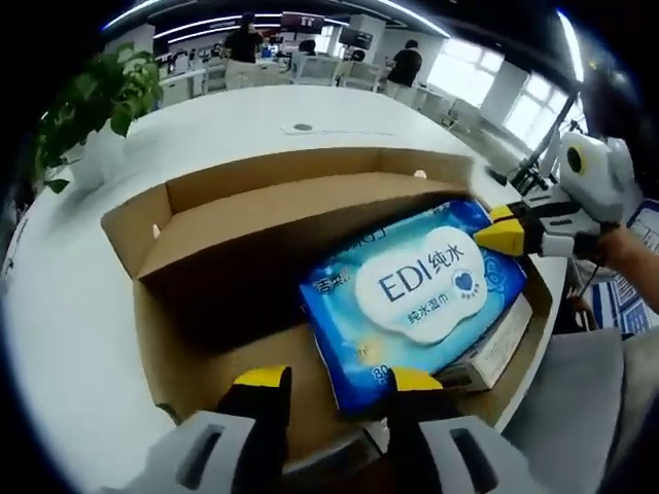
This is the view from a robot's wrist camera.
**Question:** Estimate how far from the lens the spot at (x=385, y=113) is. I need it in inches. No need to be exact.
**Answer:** 23 inches.

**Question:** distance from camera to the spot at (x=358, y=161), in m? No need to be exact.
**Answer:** 0.28 meters.

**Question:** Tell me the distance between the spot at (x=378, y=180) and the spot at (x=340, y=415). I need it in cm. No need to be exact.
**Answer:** 23 centimeters.

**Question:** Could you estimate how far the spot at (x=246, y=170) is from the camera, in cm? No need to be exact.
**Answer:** 21 centimeters.

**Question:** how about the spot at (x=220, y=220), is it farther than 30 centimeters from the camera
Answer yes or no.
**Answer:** No.

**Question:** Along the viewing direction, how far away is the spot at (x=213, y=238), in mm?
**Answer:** 101 millimeters.

